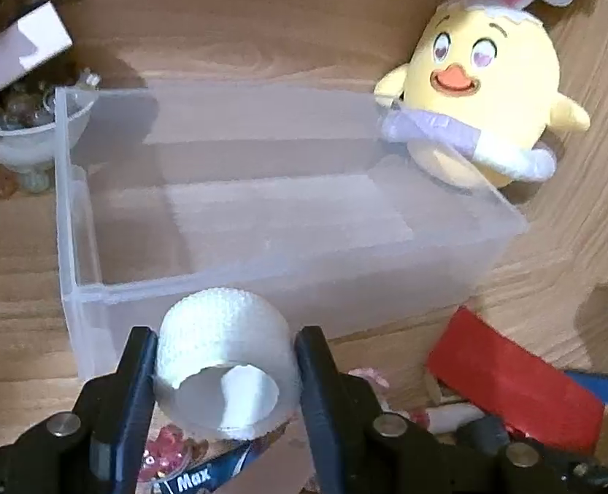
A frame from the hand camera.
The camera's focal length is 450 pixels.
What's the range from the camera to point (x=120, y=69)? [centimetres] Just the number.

33

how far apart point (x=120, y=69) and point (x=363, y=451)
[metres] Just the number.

0.36

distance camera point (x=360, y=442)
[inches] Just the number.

3

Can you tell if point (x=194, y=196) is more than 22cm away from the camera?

yes

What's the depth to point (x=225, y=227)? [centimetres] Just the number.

29

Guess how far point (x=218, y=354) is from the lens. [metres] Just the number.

0.10

